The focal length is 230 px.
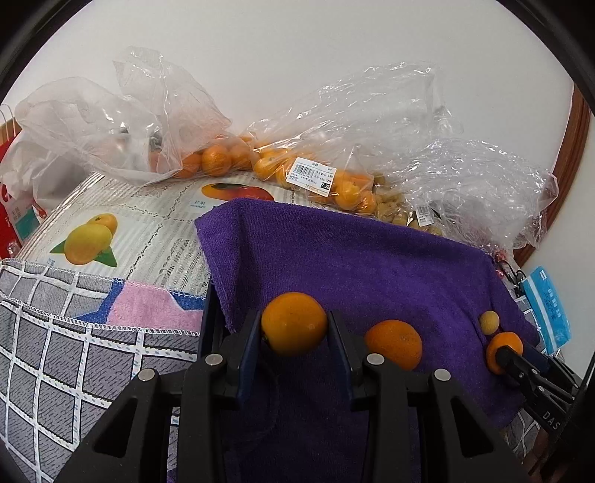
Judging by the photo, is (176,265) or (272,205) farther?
(272,205)

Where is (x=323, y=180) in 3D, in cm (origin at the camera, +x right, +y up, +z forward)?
(3.5, 9.3, 26.0)

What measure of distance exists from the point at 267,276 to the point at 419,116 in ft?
0.996

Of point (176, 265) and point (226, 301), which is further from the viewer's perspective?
point (176, 265)

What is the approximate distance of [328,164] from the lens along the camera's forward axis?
26.1 cm

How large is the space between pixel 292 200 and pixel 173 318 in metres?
0.189

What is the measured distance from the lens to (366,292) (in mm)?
182

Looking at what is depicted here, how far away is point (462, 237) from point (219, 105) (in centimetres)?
41.5

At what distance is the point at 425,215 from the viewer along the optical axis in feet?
0.866

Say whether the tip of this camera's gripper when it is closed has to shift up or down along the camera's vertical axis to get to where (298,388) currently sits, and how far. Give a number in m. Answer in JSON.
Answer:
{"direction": "down", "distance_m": 0.039}

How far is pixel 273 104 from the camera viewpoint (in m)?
0.280

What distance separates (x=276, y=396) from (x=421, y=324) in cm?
13.8

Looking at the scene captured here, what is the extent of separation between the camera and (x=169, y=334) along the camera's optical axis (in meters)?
0.119

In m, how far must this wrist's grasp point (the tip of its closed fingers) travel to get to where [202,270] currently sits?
0.081

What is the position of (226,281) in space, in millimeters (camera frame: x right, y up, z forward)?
(-37, -12, 120)

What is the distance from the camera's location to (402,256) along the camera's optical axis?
0.729 feet

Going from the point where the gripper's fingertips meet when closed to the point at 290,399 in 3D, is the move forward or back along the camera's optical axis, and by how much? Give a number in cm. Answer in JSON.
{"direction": "back", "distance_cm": 2.1}

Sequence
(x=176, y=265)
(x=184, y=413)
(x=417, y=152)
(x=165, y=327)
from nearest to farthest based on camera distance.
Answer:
(x=184, y=413)
(x=165, y=327)
(x=176, y=265)
(x=417, y=152)

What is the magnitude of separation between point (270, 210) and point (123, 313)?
0.445ft

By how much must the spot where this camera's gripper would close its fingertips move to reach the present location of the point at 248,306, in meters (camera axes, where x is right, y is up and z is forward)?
(-0.027, 0.005, 0.005)

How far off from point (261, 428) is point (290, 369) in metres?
0.040

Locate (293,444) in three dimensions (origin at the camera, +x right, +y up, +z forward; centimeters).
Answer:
(0.0, -9.8, 9.1)

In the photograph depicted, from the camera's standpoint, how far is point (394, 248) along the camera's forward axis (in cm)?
21.7

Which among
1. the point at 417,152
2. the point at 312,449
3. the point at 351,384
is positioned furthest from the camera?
the point at 417,152

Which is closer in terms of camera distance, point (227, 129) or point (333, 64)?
point (333, 64)

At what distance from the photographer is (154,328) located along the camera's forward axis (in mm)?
119

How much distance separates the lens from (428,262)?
0.229m
